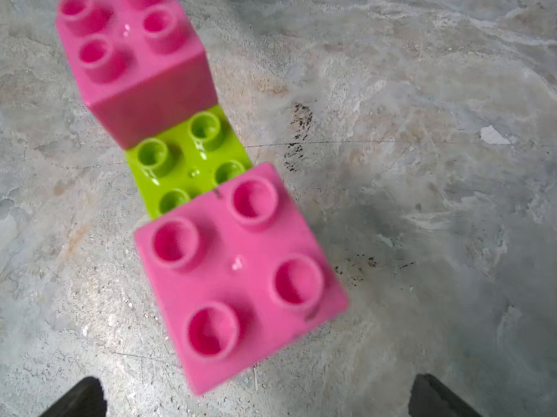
Q: Turning the camera which way, left or right, would succeed in moving the lime green brick @ [194, 156] toward the centre of the frame?
A: Left.
Q: If the lime green brick @ [194, 156] were knocked straight sideways toward the farther of the photo's left and right edges, which edge would it head for, left or right?
A: Right.
Q: If something moved straight from the lens to each object at the same pace, which trip, to the lime green brick @ [194, 156] or the pink brick @ [246, 285], would be slower?
A: The lime green brick.
